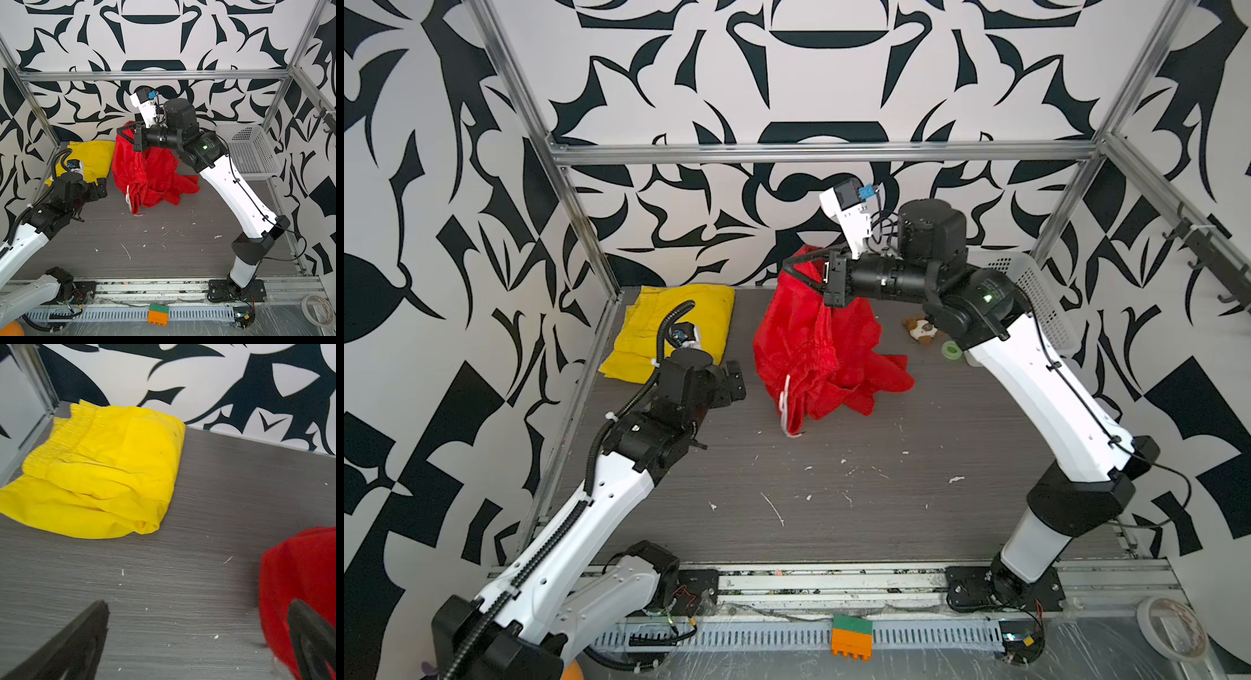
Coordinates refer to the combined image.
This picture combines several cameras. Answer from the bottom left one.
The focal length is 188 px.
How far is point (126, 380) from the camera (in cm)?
46.8
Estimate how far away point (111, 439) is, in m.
0.387
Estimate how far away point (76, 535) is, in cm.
31.5
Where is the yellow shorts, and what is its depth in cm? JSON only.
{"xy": [100, 480], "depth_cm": 34.4}
